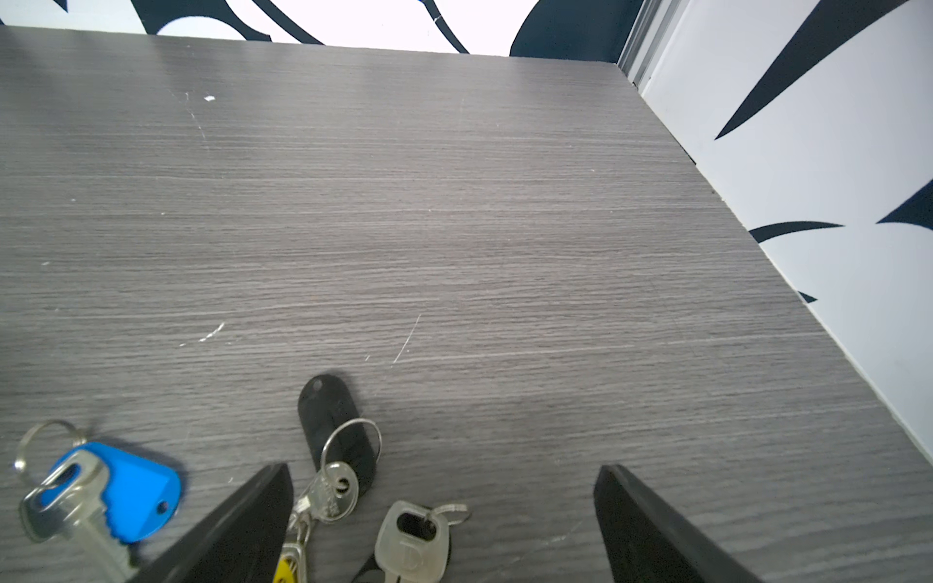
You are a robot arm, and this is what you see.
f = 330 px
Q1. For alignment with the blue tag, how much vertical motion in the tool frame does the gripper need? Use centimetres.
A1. Down by 2.7 cm.

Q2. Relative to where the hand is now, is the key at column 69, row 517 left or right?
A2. Left.

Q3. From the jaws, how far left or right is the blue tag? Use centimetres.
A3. Left by 11.5 cm.

